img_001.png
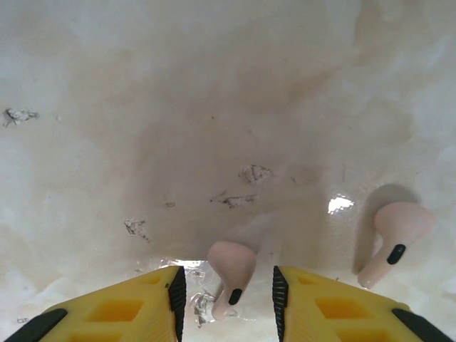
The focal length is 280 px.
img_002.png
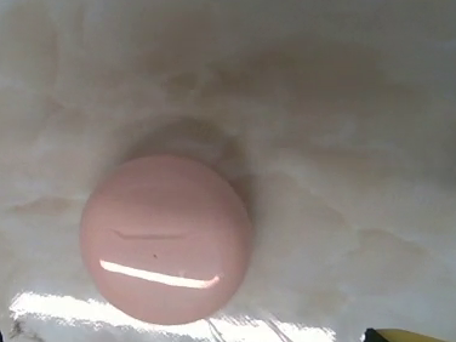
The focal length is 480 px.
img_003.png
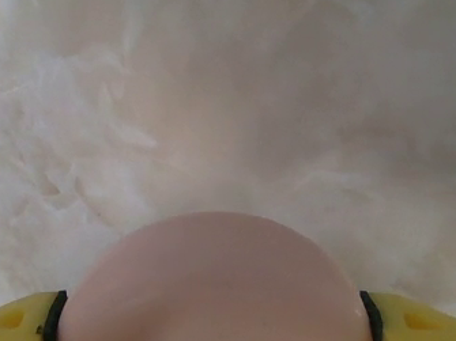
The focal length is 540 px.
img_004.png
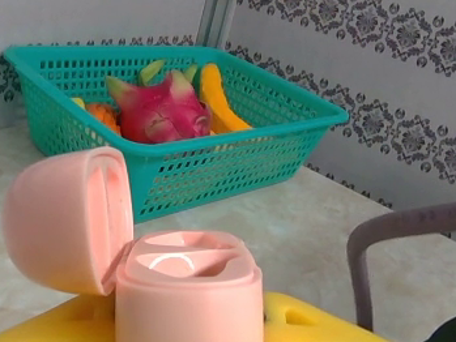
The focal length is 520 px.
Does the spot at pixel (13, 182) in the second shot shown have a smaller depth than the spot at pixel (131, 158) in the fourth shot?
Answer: Yep
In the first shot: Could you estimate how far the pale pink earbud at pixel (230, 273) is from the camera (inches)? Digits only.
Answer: 3.6
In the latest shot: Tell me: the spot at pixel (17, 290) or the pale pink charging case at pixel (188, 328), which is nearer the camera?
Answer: pale pink charging case at pixel (188, 328)
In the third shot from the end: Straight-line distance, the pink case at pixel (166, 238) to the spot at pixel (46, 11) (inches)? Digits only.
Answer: 3.0
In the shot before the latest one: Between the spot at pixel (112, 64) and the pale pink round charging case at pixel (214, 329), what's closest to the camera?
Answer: pale pink round charging case at pixel (214, 329)
